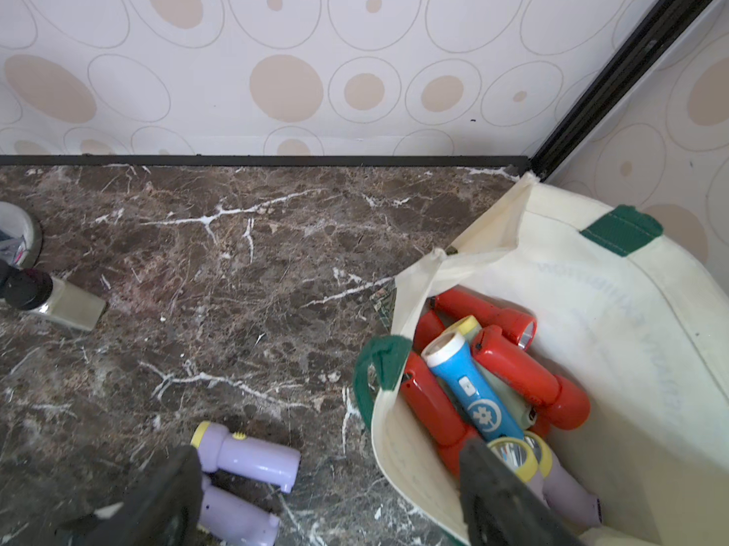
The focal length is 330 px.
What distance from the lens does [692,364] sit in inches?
10.80

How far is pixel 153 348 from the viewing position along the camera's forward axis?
41.4cm

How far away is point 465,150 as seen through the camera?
593 millimetres

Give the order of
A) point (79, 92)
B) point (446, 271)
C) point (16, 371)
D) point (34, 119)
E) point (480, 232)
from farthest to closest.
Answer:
point (34, 119) > point (79, 92) > point (16, 371) > point (480, 232) > point (446, 271)

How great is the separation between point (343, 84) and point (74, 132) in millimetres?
441

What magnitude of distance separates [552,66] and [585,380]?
1.213 ft

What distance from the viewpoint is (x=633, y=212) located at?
0.900 ft

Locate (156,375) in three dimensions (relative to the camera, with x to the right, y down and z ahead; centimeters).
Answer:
(-26.8, 12.2, 40.4)

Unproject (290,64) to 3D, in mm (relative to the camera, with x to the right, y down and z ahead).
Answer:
(-99, -259, 434)

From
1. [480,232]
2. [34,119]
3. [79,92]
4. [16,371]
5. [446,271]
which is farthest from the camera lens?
[34,119]

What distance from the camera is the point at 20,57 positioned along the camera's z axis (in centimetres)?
38.4

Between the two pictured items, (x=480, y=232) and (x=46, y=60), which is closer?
(x=480, y=232)

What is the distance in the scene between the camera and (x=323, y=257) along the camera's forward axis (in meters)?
0.486

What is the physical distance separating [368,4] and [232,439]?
483mm

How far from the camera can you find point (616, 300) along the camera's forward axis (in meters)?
0.317

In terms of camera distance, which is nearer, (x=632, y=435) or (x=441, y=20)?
(x=632, y=435)

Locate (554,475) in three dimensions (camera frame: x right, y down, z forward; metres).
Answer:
(0.183, 0.184, 0.349)

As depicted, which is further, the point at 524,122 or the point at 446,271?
the point at 524,122

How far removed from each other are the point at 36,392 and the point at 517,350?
57.1 centimetres

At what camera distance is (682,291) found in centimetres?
27.4

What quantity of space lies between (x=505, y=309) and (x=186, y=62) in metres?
0.494

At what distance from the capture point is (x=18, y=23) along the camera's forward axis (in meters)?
0.352

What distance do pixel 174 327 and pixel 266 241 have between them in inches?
6.58
